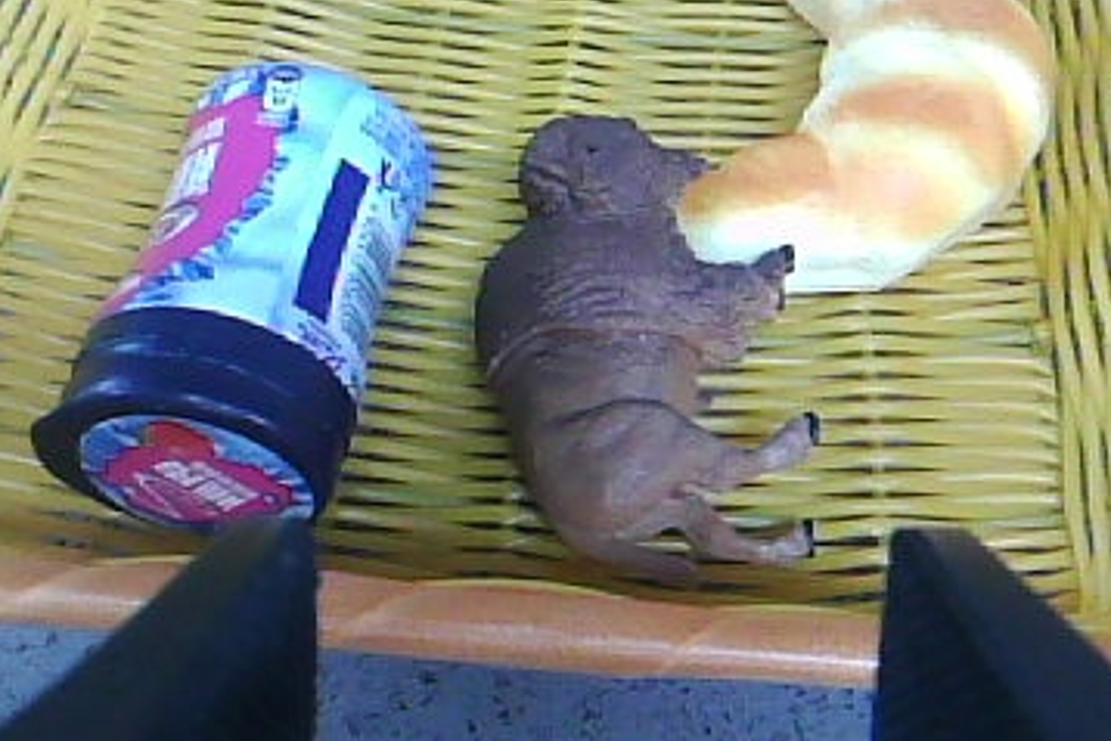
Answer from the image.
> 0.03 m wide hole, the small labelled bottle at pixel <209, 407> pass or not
No.
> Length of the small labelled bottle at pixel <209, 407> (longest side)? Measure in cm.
9 cm.
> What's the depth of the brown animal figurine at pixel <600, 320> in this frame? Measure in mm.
282 mm.
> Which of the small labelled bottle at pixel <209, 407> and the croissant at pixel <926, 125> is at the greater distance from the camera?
The croissant.
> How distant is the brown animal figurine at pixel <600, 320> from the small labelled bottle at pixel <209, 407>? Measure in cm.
7 cm.
